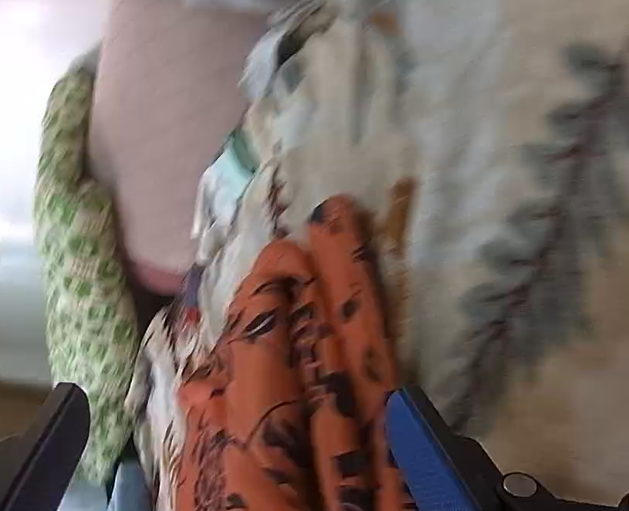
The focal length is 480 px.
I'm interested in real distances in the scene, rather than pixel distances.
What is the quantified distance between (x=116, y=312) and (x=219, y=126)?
0.34 metres

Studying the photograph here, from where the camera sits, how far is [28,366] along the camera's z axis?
133.5cm

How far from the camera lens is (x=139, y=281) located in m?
0.71

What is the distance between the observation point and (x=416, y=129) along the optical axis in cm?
22.7

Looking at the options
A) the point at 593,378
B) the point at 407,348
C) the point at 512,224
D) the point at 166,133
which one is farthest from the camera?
the point at 166,133

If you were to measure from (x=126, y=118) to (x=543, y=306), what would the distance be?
523 mm

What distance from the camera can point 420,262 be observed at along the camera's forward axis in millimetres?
217

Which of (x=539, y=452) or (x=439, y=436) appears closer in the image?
(x=439, y=436)

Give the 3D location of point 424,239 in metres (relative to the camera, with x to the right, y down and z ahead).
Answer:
(0.051, -0.007, 0.216)

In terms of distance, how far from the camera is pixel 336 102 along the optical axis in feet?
1.04

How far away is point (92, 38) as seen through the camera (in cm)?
68.9

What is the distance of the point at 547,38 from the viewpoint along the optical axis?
153mm

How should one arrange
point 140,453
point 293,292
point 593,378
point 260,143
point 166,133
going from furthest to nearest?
point 140,453 → point 166,133 → point 260,143 → point 293,292 → point 593,378

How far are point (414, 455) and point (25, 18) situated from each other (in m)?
0.85

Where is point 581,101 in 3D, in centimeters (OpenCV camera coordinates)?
(9.5, -5.2, 14.1)

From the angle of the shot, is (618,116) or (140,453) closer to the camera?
(618,116)

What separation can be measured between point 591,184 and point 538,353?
59 millimetres

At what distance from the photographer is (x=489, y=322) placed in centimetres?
17.6

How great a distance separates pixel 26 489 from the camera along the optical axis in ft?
0.22

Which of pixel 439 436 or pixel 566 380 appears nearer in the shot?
pixel 439 436

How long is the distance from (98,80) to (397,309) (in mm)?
531

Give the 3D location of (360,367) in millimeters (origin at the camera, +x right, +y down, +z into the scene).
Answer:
(22, 51, 217)

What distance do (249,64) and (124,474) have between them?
721 mm
